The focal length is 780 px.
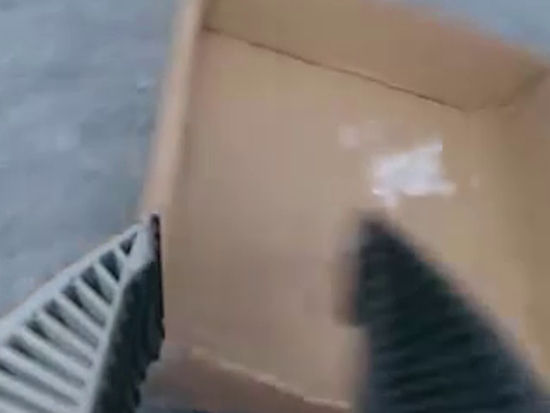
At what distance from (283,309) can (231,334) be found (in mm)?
20

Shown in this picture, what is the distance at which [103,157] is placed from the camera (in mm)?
253

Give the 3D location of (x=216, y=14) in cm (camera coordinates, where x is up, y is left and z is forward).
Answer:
(7.2, 2.2, 29.0)

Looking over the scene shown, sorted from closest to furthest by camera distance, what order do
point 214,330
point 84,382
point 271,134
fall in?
point 84,382 < point 214,330 < point 271,134

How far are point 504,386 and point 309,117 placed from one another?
0.202 metres

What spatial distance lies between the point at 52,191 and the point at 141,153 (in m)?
0.033

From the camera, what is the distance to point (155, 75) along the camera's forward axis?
27.9 centimetres

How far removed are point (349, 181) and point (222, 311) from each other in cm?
7.4

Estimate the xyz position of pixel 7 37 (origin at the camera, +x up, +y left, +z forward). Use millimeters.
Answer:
(58, 92, 265)

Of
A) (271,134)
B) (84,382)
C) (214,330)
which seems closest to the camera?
(84,382)

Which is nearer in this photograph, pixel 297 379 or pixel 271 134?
pixel 297 379

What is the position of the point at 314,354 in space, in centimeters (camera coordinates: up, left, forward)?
(-4.5, -1.2, 24.1)

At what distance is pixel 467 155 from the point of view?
31.1 centimetres

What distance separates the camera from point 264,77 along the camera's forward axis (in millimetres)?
293

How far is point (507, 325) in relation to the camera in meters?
0.274

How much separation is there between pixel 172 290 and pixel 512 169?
153 mm

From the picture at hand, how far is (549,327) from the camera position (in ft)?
0.898

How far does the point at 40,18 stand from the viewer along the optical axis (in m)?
0.275

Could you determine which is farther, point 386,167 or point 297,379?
point 386,167

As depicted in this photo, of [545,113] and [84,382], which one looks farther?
[545,113]

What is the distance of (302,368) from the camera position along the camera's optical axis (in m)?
0.236

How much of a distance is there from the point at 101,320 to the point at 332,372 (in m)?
0.151

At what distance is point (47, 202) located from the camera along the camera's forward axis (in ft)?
0.779
